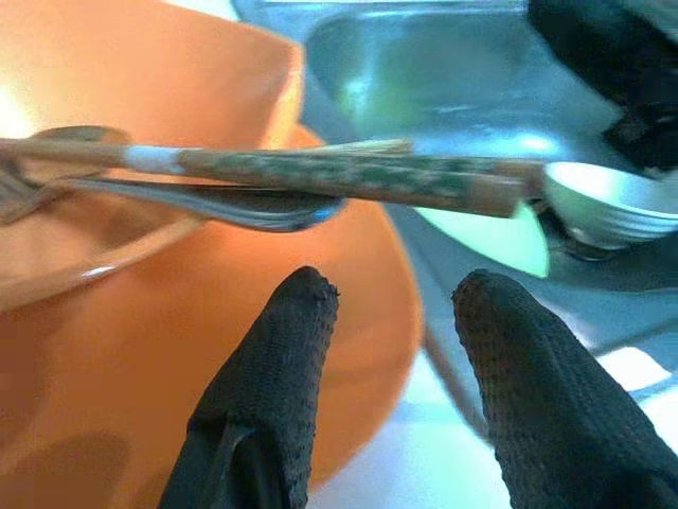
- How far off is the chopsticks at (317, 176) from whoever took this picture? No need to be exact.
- 9cm
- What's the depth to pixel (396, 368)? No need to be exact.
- 13cm
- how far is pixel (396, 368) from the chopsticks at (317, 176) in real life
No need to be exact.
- 7cm
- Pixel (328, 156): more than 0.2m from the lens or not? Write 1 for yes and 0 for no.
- 0
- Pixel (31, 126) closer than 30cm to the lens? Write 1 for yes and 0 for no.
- 1
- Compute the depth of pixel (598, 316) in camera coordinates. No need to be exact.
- 19cm
